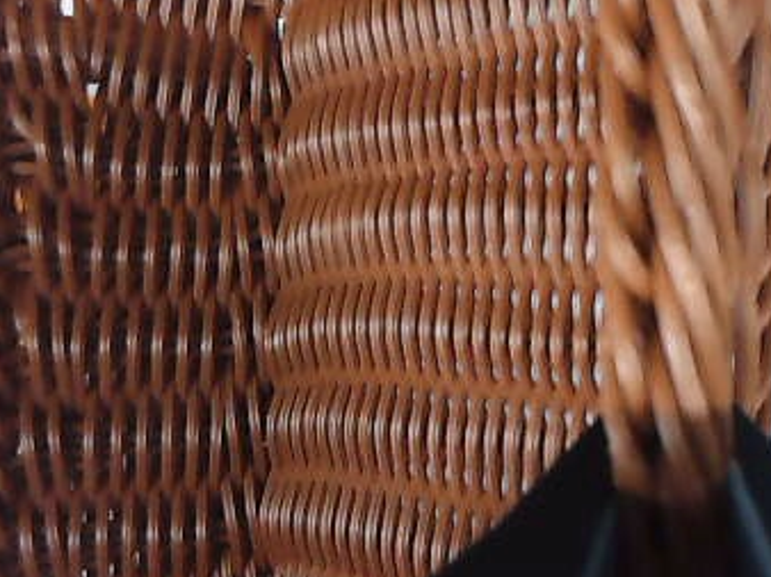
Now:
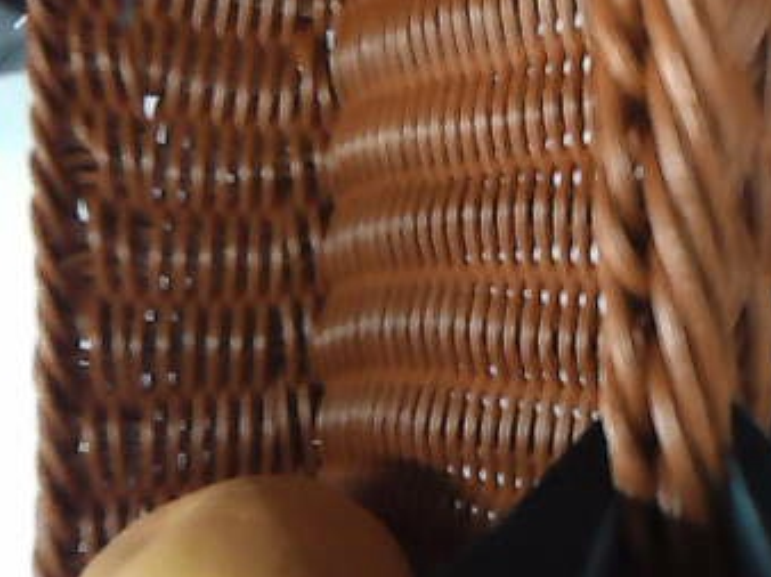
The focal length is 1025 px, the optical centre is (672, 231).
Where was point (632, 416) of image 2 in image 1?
moved
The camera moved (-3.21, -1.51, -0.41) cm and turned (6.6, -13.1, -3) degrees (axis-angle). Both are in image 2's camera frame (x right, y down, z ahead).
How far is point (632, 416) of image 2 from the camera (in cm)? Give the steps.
In image 1: it moved, so can't triangulate
Depth ≈ 11.0 cm
